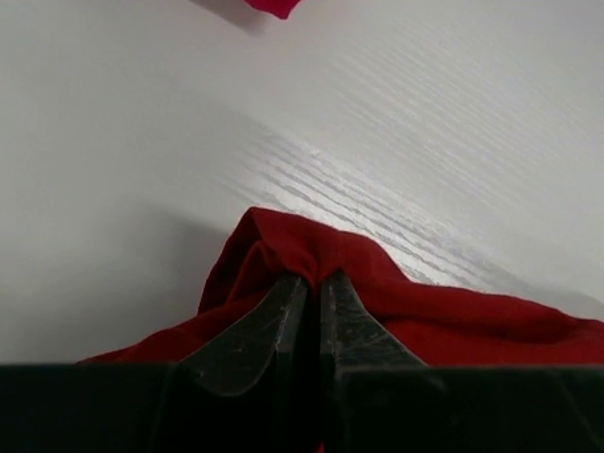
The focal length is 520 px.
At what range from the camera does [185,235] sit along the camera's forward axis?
0.194 m

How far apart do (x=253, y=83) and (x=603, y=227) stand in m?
0.191

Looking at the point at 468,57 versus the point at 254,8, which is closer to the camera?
the point at 254,8

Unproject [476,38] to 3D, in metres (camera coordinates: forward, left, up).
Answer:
(0.235, -0.082, 0.088)

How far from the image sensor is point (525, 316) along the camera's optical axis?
0.212 meters

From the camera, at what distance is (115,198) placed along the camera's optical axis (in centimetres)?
18.7

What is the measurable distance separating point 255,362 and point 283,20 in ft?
0.537

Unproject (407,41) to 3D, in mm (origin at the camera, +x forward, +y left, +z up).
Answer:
(224, -47, 82)

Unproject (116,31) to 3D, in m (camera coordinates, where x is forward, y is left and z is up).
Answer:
(0.188, 0.066, 0.070)

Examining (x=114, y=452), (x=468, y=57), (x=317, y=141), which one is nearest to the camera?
(x=114, y=452)

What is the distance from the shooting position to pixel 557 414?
31 millimetres

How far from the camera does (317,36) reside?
21.1 cm

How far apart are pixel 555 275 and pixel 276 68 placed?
0.542 feet

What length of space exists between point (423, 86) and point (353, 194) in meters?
0.060

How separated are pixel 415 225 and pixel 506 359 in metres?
0.067

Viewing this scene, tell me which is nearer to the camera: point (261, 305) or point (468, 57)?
point (261, 305)

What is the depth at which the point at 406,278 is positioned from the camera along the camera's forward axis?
0.210 m

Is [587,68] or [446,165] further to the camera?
[587,68]

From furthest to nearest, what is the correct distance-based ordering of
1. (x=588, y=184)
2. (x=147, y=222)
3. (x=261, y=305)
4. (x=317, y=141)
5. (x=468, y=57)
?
(x=588, y=184)
(x=468, y=57)
(x=317, y=141)
(x=147, y=222)
(x=261, y=305)

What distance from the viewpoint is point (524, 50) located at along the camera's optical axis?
24.3 centimetres

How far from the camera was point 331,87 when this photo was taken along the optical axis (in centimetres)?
21.3

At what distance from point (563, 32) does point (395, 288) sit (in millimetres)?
167

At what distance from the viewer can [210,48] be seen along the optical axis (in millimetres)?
198
